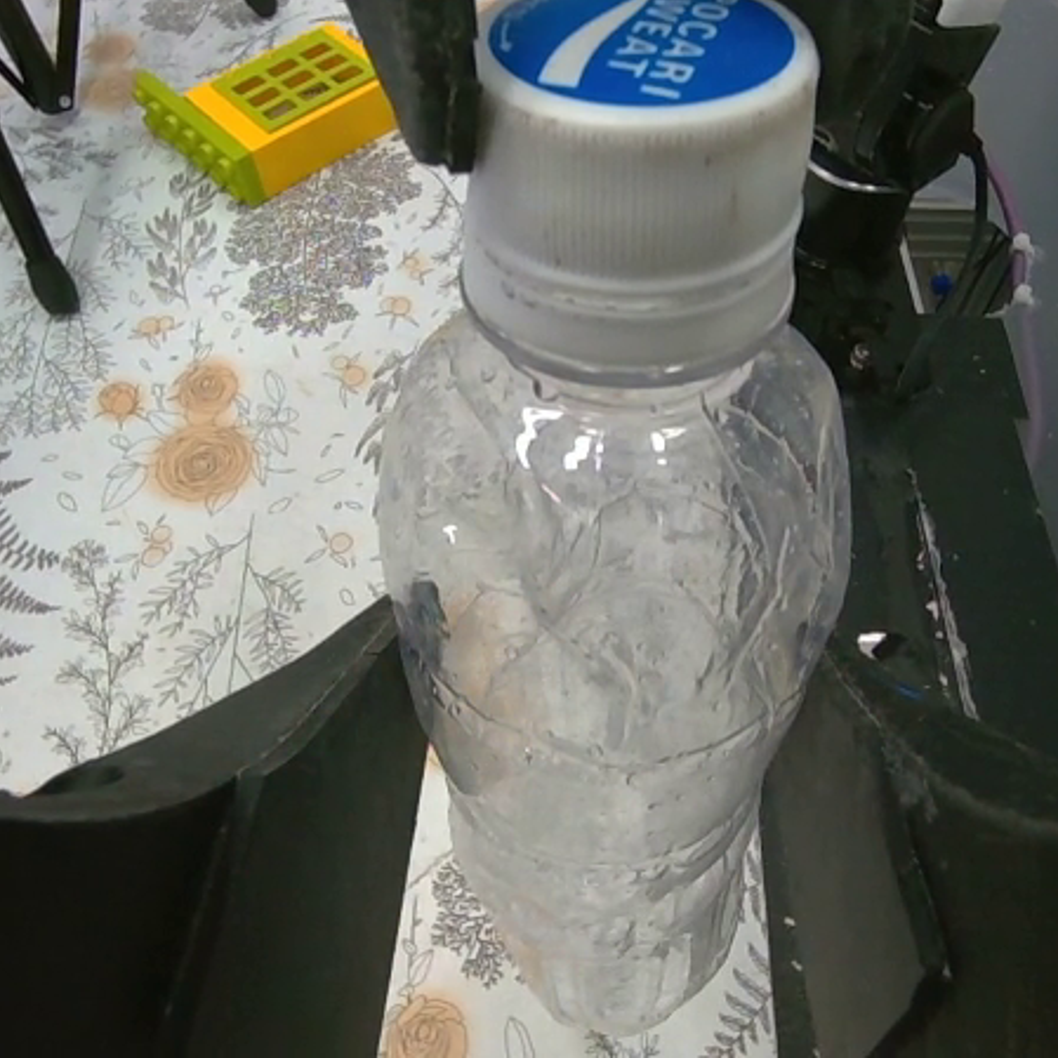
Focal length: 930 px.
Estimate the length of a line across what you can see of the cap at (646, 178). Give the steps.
Real size: about 2.6 cm
Endpoints: (476, 167), (800, 189)
Size in the image = sqrt((800 - 476)^2 + (189 - 167)^2) = 325 px
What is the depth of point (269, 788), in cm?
7.7
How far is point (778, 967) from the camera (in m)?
0.314
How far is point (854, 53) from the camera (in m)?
0.075
